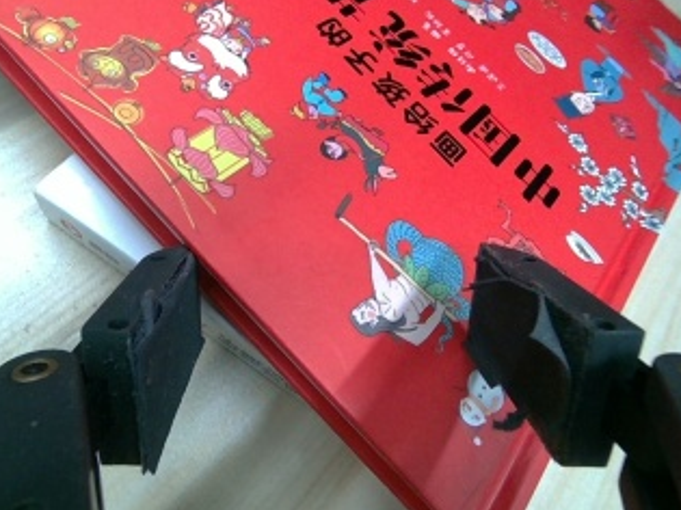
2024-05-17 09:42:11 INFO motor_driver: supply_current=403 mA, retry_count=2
Please determine whether the point at [435, 78] is closer to the camera than the point at [234, 227]. Answer yes or no.

No

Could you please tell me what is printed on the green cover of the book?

The cover is actually red, with Chinese characters and colourful illustrations.

Depth of the white block at [83, 210] from the viewer, in cm? Leave out the unit.

9.1

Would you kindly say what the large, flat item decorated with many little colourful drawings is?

It is a hardcover book with Chinese writing on its front.

Give me the depth of the point at [234, 102]. Answer in cm. Leave out the unit.

10.6

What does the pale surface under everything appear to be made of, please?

It appears to be made of light wood or a wood-look laminate.

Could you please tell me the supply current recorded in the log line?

The recorded supply current is 403 mA.

Looking at this photo, what's the depth of the point at [431, 52], in cm? Leave out the unit.

15.1

